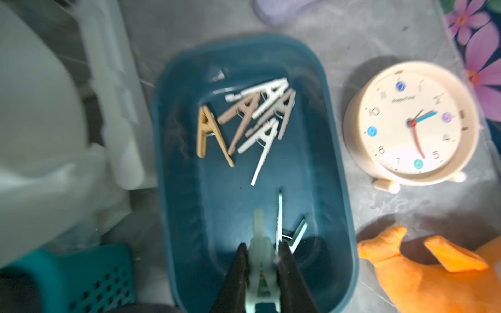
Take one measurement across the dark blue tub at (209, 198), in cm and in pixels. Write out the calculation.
True span ~ 16.6 cm
Opposite edges: (158, 190), (342, 168)
Span in the image = sqrt((342 - 158)**2 + (190 - 168)**2) = 185 px
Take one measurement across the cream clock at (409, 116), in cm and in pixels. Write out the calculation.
True span ~ 11.9 cm
Opposite edges: (400, 63), (421, 185)
Span in the image = sqrt((421 - 400)**2 + (185 - 63)**2) = 124 px
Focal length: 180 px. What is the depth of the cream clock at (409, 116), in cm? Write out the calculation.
Distance = focal length * true span / span in the image = 180 * 11.9 / 124 = 17.3 cm
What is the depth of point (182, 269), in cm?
16.1
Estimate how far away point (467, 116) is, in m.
0.18
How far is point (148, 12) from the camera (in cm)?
24.4
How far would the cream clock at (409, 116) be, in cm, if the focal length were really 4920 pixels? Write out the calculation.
Distance = focal length * true span / span in the image = 4920 * 11.9 / 124 = 472.2 cm
